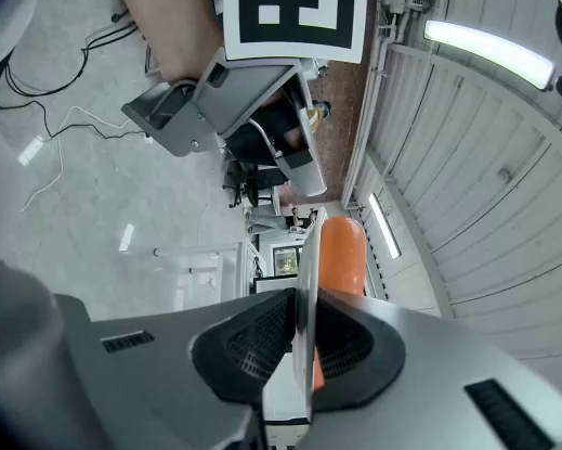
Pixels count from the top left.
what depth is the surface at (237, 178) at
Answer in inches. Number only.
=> 122.3
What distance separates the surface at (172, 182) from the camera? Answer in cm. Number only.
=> 144.9
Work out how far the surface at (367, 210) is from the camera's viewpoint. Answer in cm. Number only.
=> 364.9
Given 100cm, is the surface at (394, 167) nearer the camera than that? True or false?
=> False
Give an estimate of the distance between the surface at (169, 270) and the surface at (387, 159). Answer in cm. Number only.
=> 342.1
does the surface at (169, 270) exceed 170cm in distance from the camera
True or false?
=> False
